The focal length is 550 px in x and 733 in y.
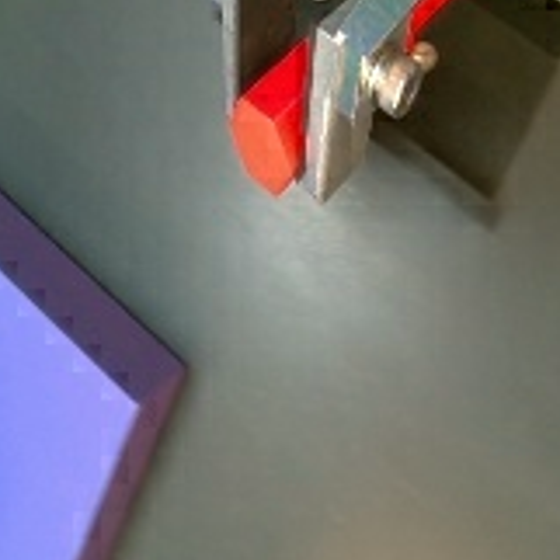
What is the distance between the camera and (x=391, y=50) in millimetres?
116

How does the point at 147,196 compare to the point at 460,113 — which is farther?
the point at 147,196

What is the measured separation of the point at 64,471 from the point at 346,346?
133 millimetres

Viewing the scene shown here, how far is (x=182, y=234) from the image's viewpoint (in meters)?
0.273

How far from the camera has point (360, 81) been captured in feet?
0.384

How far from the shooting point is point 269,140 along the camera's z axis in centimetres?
14.6

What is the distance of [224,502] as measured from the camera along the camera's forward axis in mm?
281

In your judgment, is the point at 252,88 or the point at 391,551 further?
the point at 391,551

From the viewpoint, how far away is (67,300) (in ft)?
0.832

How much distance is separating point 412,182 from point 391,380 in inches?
2.70

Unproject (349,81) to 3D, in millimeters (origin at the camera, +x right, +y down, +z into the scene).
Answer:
(15, -33, 119)

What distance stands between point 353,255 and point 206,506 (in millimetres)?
123

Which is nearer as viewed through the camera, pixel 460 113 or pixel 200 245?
pixel 460 113

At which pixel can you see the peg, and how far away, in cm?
(280, 123), 14.3 cm

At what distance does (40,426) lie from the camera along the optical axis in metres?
0.240

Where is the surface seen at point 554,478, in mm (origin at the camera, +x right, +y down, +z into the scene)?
(118, 64, 241)

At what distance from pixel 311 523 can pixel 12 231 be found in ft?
0.607

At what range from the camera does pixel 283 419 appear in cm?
26.9
